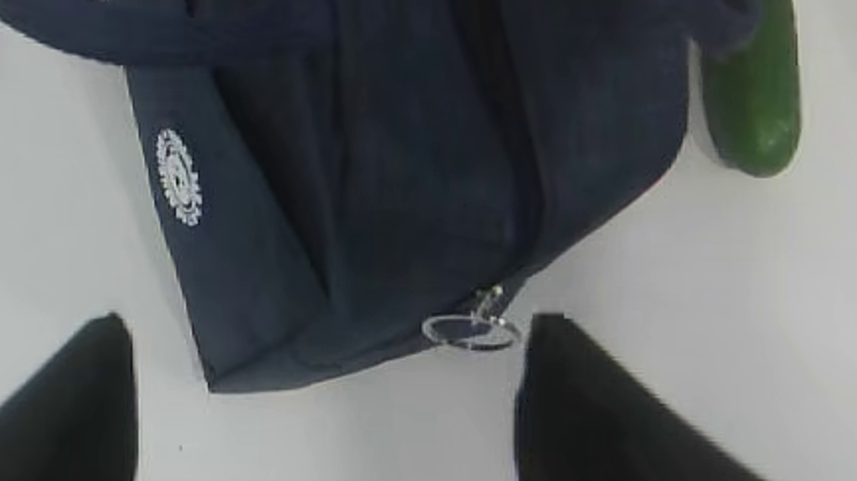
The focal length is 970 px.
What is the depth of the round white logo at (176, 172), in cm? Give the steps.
Real size ≈ 3.3 cm
Edges: (163, 132), (194, 224)
Size in pixels = sqrt((194 - 163)^2 + (224 - 132)^2) = 97 px
Depth = focal length * real size / size in pixels = 970 * 3.3 / 97 = 33.0 cm
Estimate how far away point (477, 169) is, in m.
0.233
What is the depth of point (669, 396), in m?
0.406
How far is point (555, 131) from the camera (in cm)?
24.2
